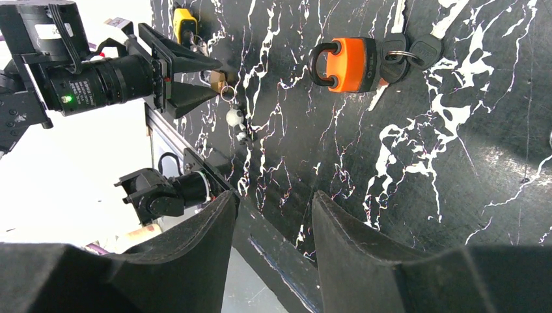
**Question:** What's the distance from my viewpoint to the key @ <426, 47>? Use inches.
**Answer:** ~8.3 in

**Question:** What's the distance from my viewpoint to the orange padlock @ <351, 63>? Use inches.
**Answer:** ~8.8 in

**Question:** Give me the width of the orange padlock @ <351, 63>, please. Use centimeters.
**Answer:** ~4.1 cm

